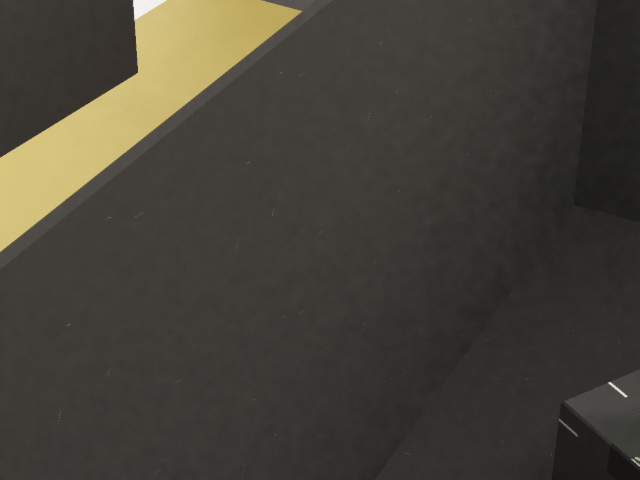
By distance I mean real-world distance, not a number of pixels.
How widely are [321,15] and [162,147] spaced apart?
83mm

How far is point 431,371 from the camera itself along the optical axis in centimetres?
61.1

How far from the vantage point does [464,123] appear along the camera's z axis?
56.6 cm

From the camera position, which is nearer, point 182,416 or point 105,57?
point 182,416

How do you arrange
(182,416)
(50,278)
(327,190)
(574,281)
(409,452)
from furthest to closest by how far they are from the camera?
(574,281)
(409,452)
(327,190)
(182,416)
(50,278)

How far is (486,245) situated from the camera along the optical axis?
63.4 cm

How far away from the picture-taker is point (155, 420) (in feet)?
1.321

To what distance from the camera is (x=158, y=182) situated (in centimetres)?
37.0

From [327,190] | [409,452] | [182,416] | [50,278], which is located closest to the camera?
[50,278]

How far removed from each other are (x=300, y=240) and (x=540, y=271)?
266 millimetres

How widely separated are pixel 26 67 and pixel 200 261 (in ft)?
0.706

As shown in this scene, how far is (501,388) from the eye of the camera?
62.9 cm

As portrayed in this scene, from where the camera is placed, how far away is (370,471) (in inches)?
22.66

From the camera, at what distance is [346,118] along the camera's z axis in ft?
1.524

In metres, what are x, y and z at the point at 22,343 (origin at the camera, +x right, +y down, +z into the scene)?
(-0.066, 0.023, 0.335)

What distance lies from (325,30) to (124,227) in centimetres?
10.4

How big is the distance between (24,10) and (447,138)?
0.552ft

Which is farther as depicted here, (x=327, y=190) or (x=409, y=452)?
(x=409, y=452)

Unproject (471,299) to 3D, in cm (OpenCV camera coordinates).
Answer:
(6.4, 2.5, 63.5)

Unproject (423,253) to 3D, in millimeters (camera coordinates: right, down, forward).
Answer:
(39, 5, 564)

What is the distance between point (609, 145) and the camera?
0.723 meters

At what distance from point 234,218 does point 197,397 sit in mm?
52
